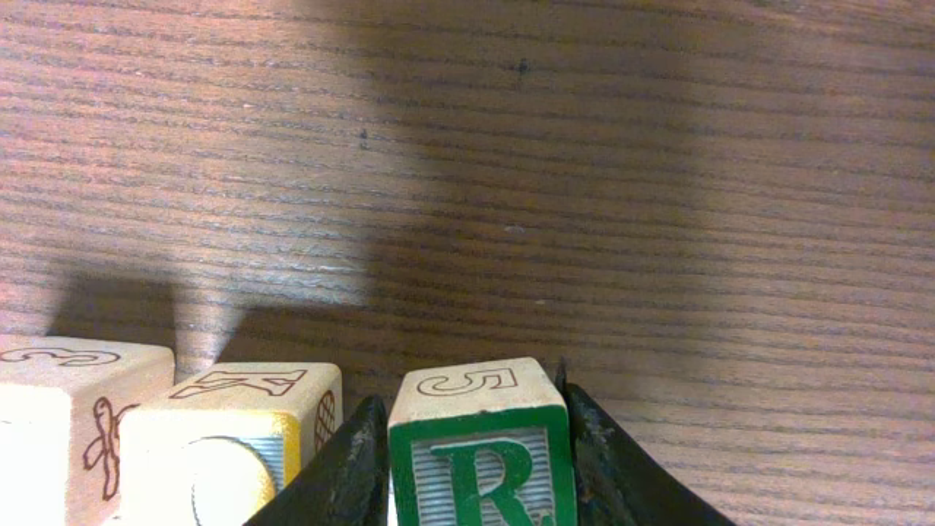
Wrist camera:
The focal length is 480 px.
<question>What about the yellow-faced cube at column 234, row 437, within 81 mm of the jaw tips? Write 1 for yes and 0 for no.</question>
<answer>1</answer>
